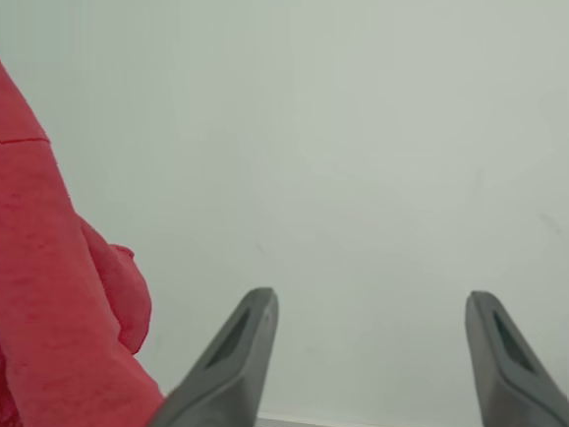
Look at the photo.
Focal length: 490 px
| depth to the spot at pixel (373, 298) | 731 mm |
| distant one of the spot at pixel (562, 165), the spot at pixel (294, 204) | The spot at pixel (294, 204) |
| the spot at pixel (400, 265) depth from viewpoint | 703 mm |
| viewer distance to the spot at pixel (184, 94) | 762 mm |
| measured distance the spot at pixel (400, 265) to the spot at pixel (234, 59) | 373 mm |
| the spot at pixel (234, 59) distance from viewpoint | 724 mm |
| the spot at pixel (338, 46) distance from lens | 669 mm |
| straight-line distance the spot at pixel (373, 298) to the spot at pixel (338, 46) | 363 mm |
